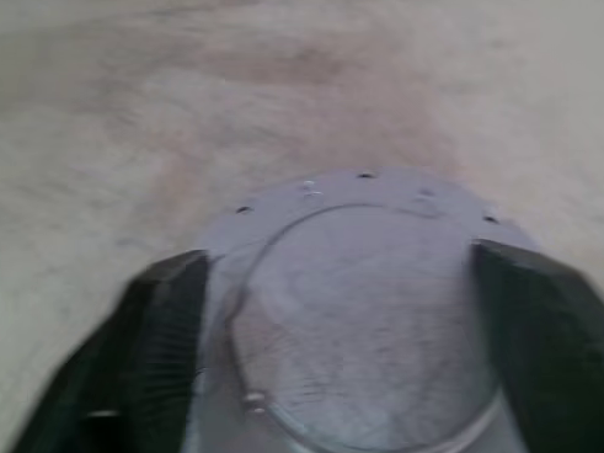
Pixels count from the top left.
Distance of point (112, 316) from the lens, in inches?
2.8

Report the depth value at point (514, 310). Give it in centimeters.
8.6

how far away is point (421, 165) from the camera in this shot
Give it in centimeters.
15.3

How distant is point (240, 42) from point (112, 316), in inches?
6.0

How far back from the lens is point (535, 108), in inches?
6.5

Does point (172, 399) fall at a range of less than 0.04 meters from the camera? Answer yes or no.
no

